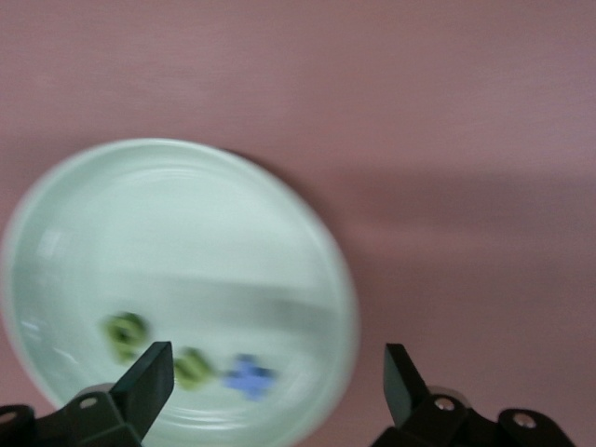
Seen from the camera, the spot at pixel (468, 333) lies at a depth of 217 millimetres.
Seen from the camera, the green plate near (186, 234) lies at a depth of 213 millimetres.
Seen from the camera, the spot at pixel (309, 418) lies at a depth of 205 millimetres.
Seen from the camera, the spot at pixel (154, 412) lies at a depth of 132 millimetres.
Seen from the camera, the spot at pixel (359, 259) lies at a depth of 212 millimetres.
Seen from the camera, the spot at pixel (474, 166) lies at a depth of 195 millimetres.
